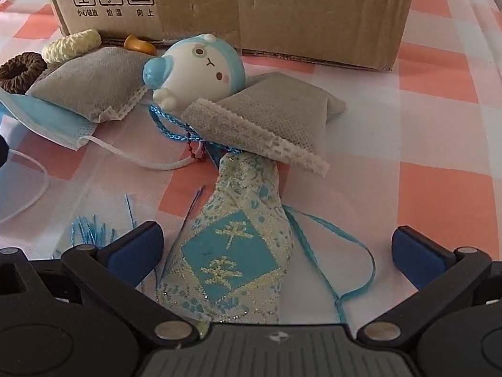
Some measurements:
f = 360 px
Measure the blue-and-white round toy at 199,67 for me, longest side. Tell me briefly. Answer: Estimated 4.9 cm.
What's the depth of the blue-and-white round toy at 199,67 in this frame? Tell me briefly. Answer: Roughly 15.9 cm from the viewpoint.
